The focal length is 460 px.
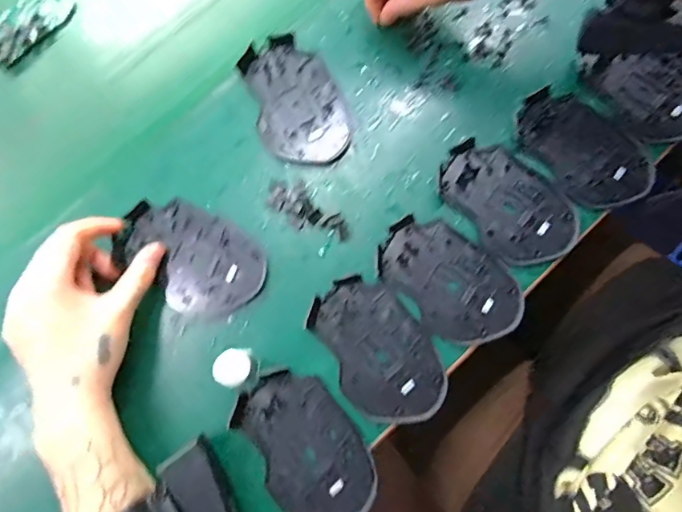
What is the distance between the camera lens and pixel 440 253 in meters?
0.360

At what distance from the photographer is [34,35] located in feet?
1.363

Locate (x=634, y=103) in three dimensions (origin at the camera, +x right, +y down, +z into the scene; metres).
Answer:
(0.247, -0.129, 0.388)

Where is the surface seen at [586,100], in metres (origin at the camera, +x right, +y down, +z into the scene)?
(0.207, -0.131, 0.388)

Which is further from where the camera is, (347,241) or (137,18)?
(137,18)

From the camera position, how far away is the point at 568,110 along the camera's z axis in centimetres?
37.9

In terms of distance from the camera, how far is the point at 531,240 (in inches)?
14.24

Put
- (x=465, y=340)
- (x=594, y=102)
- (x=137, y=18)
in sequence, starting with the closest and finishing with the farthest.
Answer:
(x=465, y=340) → (x=594, y=102) → (x=137, y=18)

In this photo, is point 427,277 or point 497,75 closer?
point 427,277

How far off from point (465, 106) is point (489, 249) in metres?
0.125

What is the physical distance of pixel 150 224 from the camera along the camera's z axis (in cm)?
36.9

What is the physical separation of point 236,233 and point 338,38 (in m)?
0.196

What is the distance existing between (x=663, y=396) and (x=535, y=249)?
152 millimetres

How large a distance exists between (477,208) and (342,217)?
0.109m

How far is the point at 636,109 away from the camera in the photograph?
38.7cm

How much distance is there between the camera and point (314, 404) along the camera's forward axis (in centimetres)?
34.1

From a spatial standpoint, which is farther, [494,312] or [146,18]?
[146,18]

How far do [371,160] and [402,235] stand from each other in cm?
7.0

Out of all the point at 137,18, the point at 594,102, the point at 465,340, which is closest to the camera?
the point at 465,340

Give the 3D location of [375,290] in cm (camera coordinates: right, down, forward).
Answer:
(2.6, 2.6, 35.7)

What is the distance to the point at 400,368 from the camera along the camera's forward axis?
34.5cm

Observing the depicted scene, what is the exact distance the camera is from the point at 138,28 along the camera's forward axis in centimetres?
92.8

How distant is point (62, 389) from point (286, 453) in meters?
0.156
